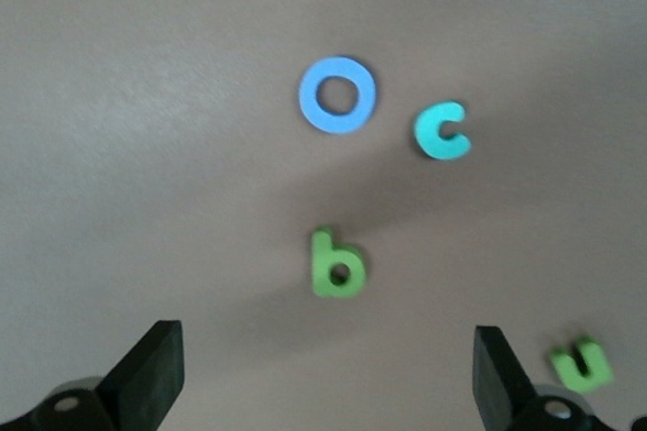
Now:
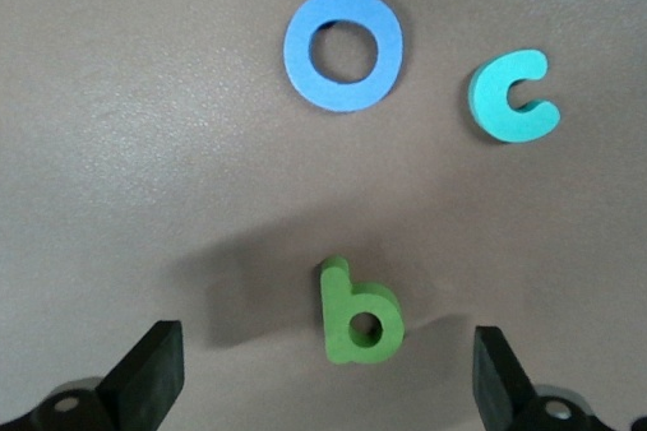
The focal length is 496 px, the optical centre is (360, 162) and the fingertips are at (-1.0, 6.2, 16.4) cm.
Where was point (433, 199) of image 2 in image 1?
[388, 191]
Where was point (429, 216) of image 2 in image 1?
[385, 202]
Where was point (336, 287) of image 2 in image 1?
[322, 245]
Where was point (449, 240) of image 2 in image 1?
[397, 218]
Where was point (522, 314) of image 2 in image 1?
[442, 270]
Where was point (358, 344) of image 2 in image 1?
[334, 284]
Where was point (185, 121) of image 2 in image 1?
[229, 131]
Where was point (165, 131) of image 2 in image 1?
[216, 137]
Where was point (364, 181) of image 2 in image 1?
[344, 177]
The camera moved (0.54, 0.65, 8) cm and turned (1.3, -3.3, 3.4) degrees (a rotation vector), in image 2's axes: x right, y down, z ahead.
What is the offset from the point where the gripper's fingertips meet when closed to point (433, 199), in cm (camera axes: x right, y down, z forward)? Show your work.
Match in image 1: (388, 191)
Lens distortion: small
Corrected for the turn = (388, 191) rotated by (-1.3, 3.3, -3.4) degrees = (419, 200)
Disparity in x = 419 − 433 = -14 px
Pixels from centre = 419 − 360 = 59 px
Depth = (focal length × move right − pixels from centre × move ahead) ÷ disparity = (496 × 0.54 − 59 × 8) ÷ (-14) = (267.84 − 472) ÷ (-14) = -204.16 ÷ (-14) = 14.6 cm
Right of the camera = (x − centre x) × depth ÷ focal length = (433 − 360) × 14.6 ÷ 496 = 2.1 cm
Down from the camera = (y − centre y) × depth ÷ focal length = (199 − 162) × 14.6 ÷ 496 = 1.1 cm
From the fingertips = (right, down, depth) − fingertips = (2.1, 1.1, 14.6) − (-1.0, 6.2, 16.4) = (3.1, -5.1, -1.8) cm
If I closed now, would that point be between the fingertips? no
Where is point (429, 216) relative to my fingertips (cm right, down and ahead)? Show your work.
Match in image 1: (385, 202)
Lens distortion: small
Corrected for the turn = (385, 202) rotated by (-1.3, 3.3, -3.4) degrees = (417, 211)
Disparity in x = 417 − 429 = -12 px
Pixels from centre = 417 − 360 = 57 px
Depth = (focal length × move right − pixels from centre × move ahead) ÷ disparity = (496 × 0.54 − 57 × 8) ÷ (-12) = (267.84 − 456) ÷ (-12) = -188.16 ÷ (-12) = 15.7 cm
Right of the camera = (x − centre x) × depth ÷ focal length = (429 − 360) × 15.7 ÷ 496 = 2.2 cm
Down from the camera = (y − centre y) × depth ÷ focal length = (216 − 162) × 15.7 ÷ 496 = 1.7 cm
From the fingertips = (right, down, depth) − fingertips = (2.2, 1.7, 15.7) − (-1.0, 6.2, 16.4) = (3.2, -4.5, -0.7) cm
If I closed now, would that point be between the fingertips? no
